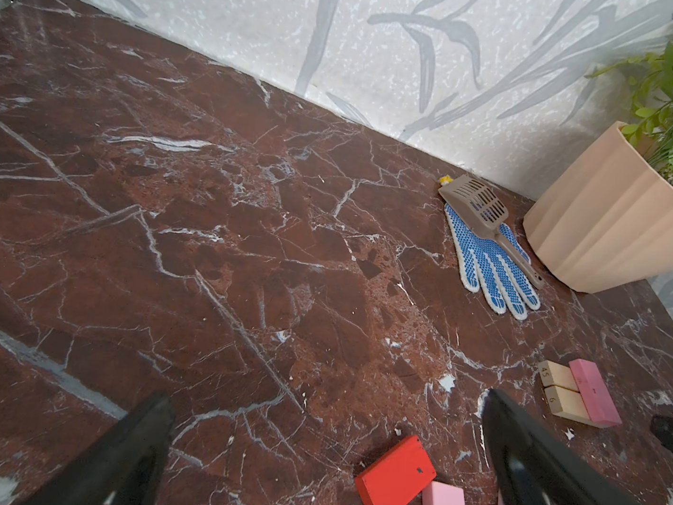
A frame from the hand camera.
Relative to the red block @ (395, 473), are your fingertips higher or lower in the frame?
higher
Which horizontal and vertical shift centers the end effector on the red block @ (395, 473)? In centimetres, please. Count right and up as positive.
(5.2, -17.3)
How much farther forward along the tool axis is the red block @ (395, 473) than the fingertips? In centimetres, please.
7.3
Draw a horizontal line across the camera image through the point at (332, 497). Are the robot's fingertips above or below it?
above
